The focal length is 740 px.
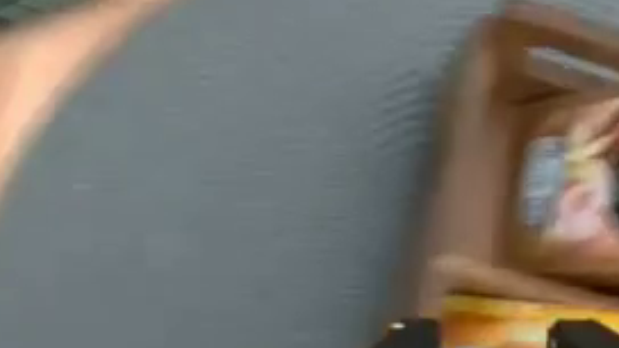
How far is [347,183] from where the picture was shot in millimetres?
266

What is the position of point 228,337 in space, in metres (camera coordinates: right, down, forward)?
(-0.025, 0.054, 0.246)

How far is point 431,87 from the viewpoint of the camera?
27.9cm

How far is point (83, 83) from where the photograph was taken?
0.872ft

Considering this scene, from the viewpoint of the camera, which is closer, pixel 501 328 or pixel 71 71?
pixel 501 328

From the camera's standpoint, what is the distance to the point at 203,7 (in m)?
0.278

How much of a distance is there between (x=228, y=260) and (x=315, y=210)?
0.034m

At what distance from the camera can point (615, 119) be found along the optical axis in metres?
0.219

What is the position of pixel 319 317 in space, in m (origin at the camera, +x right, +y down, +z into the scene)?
(0.004, 0.049, 0.251)

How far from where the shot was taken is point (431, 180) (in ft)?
0.882

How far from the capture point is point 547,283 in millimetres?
217

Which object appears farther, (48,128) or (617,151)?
(48,128)

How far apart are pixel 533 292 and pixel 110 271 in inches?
5.30

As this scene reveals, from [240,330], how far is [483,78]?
0.380 feet

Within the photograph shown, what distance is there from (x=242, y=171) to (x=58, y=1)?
0.086 meters

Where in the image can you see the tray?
[485, 137]

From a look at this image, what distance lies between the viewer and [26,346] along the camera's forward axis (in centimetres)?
24.0

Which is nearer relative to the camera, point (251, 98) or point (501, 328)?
point (501, 328)
